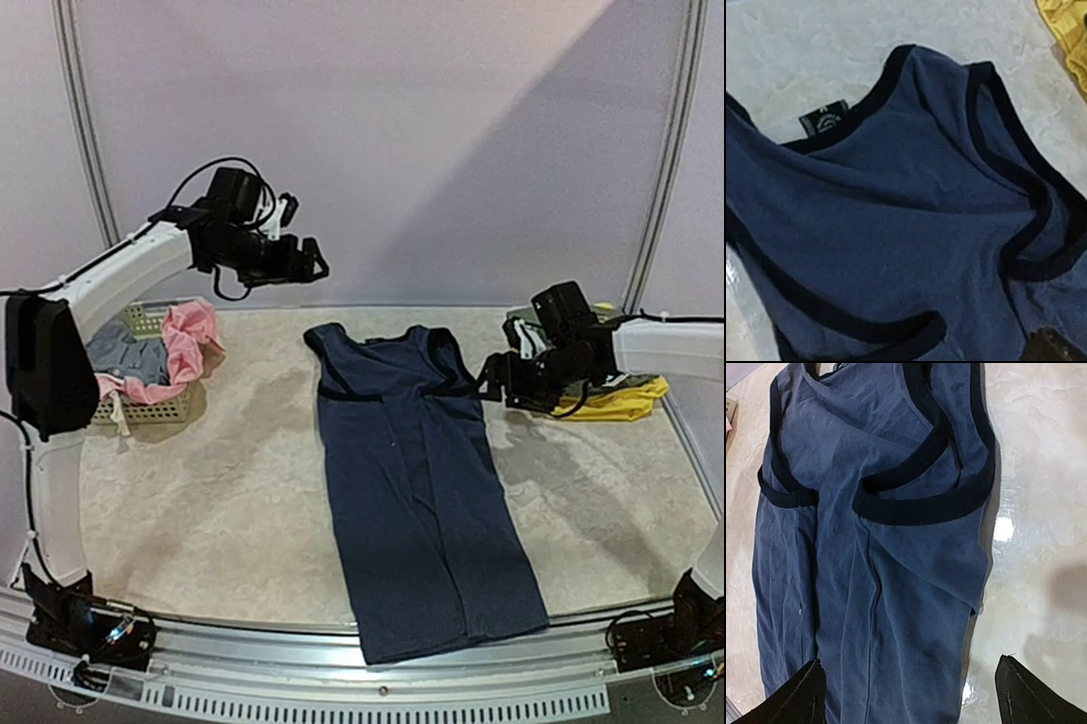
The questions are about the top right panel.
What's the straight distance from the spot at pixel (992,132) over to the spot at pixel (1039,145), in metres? 0.061 meters
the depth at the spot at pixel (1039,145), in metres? 0.438 meters
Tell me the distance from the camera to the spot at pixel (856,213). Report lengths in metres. 0.330 meters
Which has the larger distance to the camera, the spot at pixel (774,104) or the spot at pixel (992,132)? the spot at pixel (992,132)
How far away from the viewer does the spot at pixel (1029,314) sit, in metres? 0.367 meters
